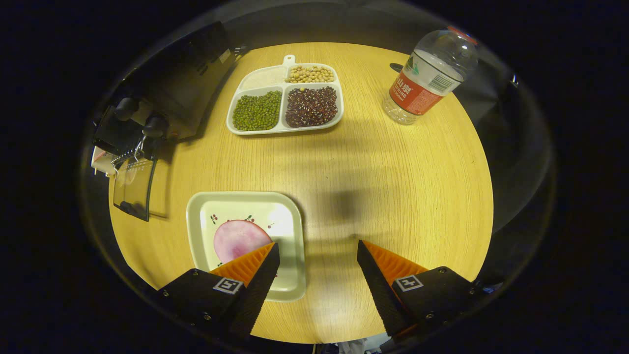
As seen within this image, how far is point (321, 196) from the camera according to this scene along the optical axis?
6.52 inches

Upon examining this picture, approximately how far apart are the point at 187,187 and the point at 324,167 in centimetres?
19.4

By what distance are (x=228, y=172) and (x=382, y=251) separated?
0.636ft

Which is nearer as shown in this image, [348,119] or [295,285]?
[295,285]

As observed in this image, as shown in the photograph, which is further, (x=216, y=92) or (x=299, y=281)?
(x=216, y=92)

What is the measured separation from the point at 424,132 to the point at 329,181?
16.8 centimetres

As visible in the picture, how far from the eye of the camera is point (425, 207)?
0.527 ft

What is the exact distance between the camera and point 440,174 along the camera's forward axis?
0.168 metres

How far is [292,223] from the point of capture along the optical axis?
158mm

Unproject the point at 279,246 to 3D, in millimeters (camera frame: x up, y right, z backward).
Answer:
(-80, -38, -154)

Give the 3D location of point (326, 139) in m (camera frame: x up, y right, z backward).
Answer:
(0.056, 0.013, -0.179)

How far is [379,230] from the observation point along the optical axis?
0.514 feet

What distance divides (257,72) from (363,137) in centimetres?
21.4

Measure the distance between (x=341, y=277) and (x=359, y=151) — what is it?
0.553 ft

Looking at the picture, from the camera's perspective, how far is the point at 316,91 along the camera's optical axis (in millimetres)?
180

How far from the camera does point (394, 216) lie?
0.160 meters

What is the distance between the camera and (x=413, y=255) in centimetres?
14.8

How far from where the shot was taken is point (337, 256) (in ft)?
0.499

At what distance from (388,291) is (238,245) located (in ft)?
0.501

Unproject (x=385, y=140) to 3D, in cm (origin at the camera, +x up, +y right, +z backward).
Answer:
(5.8, 9.0, -17.9)
